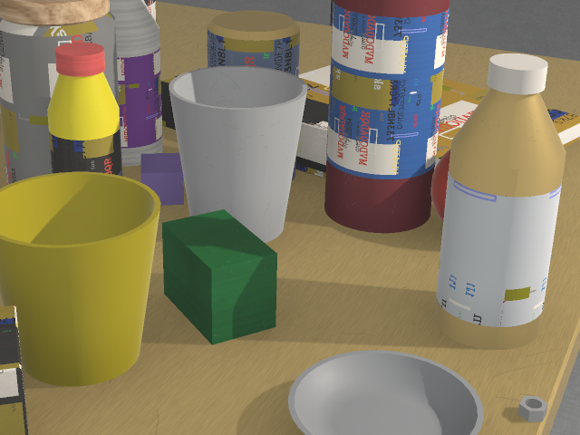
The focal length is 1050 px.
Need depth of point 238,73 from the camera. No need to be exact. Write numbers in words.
Seventy-two centimetres

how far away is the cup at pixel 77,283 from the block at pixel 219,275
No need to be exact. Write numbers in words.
Nine centimetres

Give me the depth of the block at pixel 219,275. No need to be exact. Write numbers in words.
Fifty-seven centimetres

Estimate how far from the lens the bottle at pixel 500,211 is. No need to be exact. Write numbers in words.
Fifty-five centimetres

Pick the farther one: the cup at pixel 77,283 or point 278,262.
Point 278,262

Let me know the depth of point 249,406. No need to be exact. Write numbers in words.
Fifty-three centimetres

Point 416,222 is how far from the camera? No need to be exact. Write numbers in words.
Seventy-two centimetres

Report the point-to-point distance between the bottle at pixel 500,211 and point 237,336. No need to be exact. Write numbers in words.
Sixteen centimetres

